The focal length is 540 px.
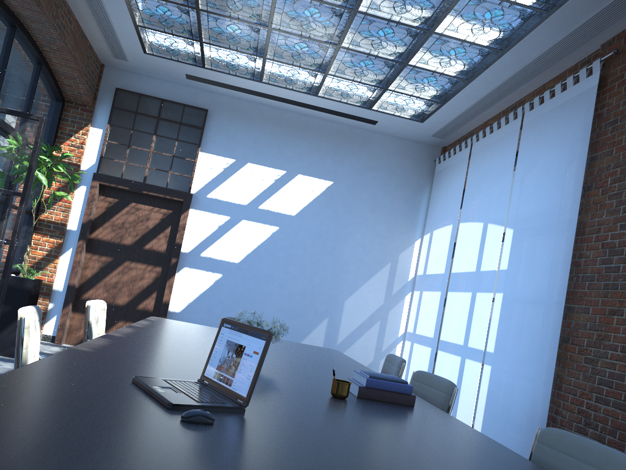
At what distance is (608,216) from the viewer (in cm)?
434

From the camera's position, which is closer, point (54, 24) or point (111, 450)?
point (111, 450)

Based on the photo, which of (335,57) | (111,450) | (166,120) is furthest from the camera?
(166,120)

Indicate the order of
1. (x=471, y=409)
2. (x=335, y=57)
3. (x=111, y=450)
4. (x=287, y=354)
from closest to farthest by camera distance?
(x=111, y=450)
(x=287, y=354)
(x=471, y=409)
(x=335, y=57)

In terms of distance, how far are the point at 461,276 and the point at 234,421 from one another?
5.40 meters

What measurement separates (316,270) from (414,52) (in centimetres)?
352

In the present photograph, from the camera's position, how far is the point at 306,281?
26.6 feet

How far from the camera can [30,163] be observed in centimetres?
508

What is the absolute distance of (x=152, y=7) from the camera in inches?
230

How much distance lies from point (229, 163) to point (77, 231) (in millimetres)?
2349

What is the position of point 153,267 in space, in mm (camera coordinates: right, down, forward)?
(-2310, 151, 7829)

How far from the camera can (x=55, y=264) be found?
7.52 m

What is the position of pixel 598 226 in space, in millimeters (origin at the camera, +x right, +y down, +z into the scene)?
(2340, -250, 4434)

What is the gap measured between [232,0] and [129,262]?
13.1 ft

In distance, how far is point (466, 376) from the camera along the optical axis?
6.02 meters

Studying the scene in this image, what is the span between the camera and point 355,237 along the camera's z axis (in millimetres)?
8259

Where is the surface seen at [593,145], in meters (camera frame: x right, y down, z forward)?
(2.44, -0.96, 4.72)

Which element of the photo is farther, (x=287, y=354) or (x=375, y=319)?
(x=375, y=319)

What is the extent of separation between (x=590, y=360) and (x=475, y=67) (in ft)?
10.7

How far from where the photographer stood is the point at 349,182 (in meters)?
8.29

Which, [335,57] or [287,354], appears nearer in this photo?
[287,354]

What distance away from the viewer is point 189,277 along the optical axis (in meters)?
7.85

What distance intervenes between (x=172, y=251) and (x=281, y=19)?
146 inches
